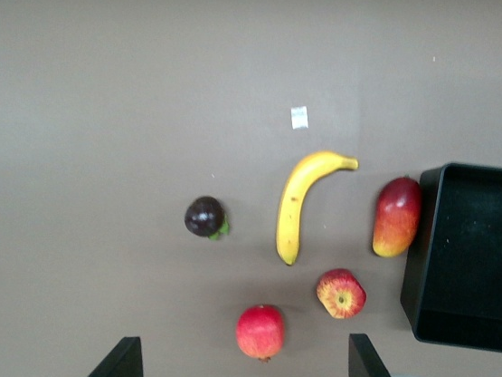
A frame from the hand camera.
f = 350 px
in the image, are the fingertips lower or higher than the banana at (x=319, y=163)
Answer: lower
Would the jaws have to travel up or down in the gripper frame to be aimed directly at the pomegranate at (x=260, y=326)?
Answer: down
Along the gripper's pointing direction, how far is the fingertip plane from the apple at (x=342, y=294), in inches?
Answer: 13.2 inches
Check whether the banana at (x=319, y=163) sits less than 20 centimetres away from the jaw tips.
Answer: no
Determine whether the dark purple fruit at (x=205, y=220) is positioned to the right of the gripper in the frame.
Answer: no
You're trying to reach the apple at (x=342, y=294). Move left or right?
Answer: right
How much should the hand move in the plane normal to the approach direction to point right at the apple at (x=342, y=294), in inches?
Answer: right 4.5 inches, down 3.5 inches
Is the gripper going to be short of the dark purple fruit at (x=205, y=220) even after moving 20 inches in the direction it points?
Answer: no
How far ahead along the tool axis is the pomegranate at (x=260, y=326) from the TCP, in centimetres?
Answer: 34.5 centimetres
